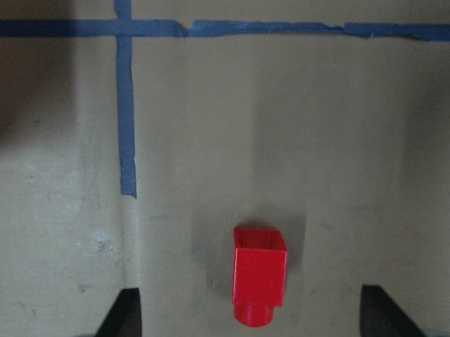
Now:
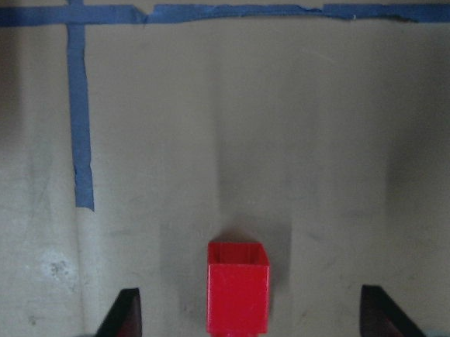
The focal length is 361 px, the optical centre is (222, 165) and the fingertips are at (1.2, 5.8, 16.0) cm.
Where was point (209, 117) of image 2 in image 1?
[239, 120]
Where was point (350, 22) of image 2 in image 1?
[367, 40]
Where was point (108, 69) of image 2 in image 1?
[151, 76]
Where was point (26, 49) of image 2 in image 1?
[81, 58]
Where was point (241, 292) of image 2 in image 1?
[262, 273]
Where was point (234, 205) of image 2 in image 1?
[257, 197]
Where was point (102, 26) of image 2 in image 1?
[147, 38]
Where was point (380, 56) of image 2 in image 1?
[393, 71]
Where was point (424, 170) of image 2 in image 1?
[425, 171]
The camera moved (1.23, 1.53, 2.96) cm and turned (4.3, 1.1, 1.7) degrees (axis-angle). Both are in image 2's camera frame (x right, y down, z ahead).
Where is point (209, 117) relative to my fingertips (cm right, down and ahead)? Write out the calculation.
Same point in image 1: (239, 120)
Lens distortion: small
With the camera's turn undone = (239, 120) rotated by (-4.3, -1.1, -1.7) degrees = (231, 147)
Shift in y = 147 − 117 = 30 px
Pixels from centre = 147 − 165 = -18 px
Depth = (focal length × move down − pixels from centre × move ahead) ÷ shift = (361 × 1.53 − (-18) × 2.96) ÷ 30 = (552.33 − (-53.28)) ÷ 30 = 605.61 ÷ 30 = 20.2 cm
Right of the camera = (x − centre x) × depth ÷ focal length = (209 − 222) × 20.2 ÷ 361 = -0.7 cm
Down from the camera = (y − centre y) × depth ÷ focal length = (117 − 165) × 20.2 ÷ 361 = -2.7 cm
Offset = (right, down, depth) − fingertips = (-0.7, -2.7, 20.2) − (1.2, 5.8, 16.0) = (-1.9, -8.5, 4.2) cm
Between the fingers? no
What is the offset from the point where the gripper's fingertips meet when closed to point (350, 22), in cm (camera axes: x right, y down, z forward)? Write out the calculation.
Same point in image 1: (367, 40)
Lens distortion: small
With the camera's turn undone = (367, 40) rotated by (-4.3, -1.1, -1.7) degrees = (353, 66)
Shift in y = 66 − 22 = 44 px
Pixels from centre = 66 − 165 = -99 px
Depth = (focal length × move down − pixels from centre × move ahead) ÷ shift = (361 × 1.53 − (-99) × 2.96) ÷ 44 = (552.33 − (-293.04)) ÷ 44 = 845.37 ÷ 44 = 19.2 cm
Right of the camera = (x − centre x) × depth ÷ focal length = (350 − 222) × 19.2 ÷ 361 = 6.8 cm
Down from the camera = (y − centre y) × depth ÷ focal length = (22 − 165) × 19.2 ÷ 361 = -7.6 cm
Offset = (right, down, depth) − fingertips = (6.8, -7.6, 19.2) − (1.2, 5.8, 16.0) = (5.6, -13.4, 3.2) cm
Between the fingers? no
